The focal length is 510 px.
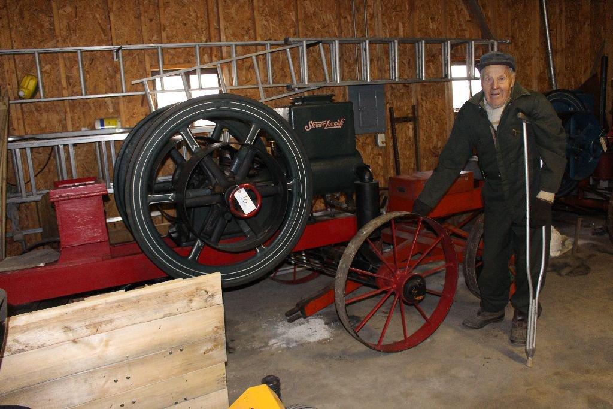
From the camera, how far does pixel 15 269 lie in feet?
9.39

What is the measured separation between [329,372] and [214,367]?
101 centimetres

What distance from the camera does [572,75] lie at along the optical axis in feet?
25.4

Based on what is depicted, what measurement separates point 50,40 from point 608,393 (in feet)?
17.9

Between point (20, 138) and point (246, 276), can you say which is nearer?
point (246, 276)

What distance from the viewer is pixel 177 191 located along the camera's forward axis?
287cm

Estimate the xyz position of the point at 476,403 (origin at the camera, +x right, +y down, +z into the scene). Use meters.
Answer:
(0.88, 1.03, 2.64)

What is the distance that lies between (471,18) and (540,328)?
4831mm

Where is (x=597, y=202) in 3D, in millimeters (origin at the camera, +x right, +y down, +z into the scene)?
(3313, -20, 5812)

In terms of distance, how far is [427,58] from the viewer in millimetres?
6699

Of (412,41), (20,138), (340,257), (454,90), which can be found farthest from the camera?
(454,90)

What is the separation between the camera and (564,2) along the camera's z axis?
24.5 feet

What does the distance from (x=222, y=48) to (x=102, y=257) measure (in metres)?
3.42

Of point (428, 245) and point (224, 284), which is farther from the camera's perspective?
point (428, 245)

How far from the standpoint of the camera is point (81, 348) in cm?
199

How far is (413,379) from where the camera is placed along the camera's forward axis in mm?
2920

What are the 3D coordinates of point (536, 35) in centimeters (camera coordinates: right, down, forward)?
(329, -242, 731)

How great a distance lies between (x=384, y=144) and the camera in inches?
255

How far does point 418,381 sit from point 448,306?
0.69m

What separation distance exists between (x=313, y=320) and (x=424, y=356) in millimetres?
944

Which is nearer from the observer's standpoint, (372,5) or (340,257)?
(340,257)

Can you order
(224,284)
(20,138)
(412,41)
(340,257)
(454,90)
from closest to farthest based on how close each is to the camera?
1. (224,284)
2. (340,257)
3. (20,138)
4. (412,41)
5. (454,90)

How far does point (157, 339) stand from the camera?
7.01ft
